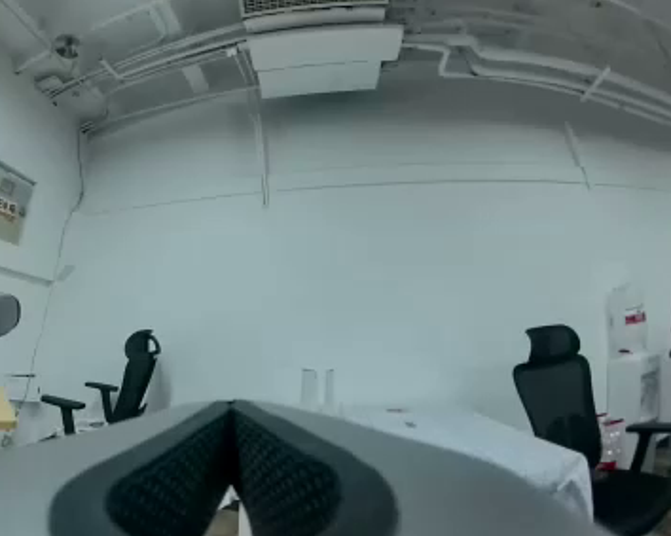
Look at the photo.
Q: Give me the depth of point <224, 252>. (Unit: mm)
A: about 1734 millimeters
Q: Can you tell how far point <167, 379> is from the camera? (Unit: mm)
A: about 1518 millimeters
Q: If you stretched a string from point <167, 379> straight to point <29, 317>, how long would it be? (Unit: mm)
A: about 1189 millimeters
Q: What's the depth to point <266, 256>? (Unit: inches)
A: about 69.0 inches
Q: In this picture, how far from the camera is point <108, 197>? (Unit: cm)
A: about 175.2 centimeters
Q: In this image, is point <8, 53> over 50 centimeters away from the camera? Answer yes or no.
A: yes
